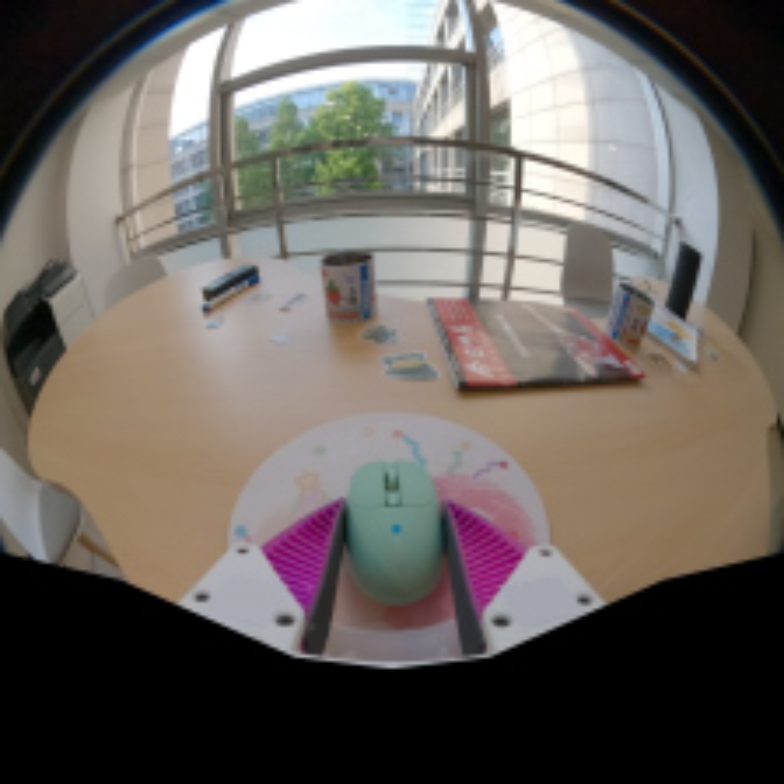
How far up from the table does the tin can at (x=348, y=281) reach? 0.083 m.
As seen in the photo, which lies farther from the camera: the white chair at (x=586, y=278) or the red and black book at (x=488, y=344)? The white chair.
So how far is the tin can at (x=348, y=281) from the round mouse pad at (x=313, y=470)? 0.241 m.
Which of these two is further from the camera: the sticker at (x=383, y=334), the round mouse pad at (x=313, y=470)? The sticker.
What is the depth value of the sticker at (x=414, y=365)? 0.335 m.
